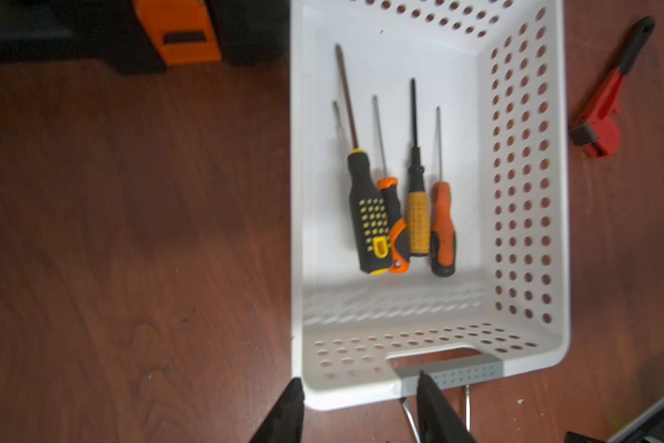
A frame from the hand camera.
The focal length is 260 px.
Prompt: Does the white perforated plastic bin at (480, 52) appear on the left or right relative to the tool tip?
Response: Right

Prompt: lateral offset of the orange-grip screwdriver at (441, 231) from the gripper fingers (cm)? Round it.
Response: 8 centimeters right

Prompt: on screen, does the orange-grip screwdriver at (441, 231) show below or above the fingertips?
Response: Above

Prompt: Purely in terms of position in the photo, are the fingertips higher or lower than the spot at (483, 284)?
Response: Lower

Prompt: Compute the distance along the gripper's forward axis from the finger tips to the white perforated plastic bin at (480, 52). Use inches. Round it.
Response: Roughly 11 inches

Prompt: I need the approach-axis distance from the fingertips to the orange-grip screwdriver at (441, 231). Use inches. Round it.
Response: Roughly 6 inches

